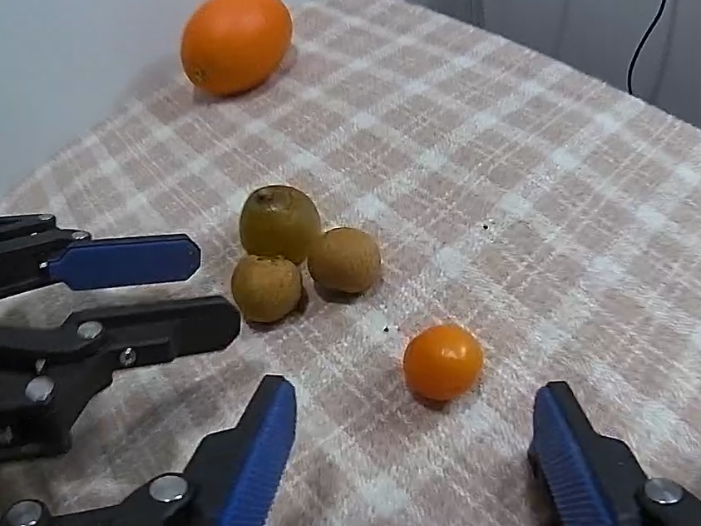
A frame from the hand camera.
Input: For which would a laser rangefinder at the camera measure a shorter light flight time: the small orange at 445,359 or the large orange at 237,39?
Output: the small orange
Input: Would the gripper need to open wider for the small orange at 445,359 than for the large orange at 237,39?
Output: no
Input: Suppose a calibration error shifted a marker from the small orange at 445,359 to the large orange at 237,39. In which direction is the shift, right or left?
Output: left
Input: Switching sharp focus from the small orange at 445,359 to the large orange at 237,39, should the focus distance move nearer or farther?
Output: farther
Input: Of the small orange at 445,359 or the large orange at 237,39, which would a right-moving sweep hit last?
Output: the small orange
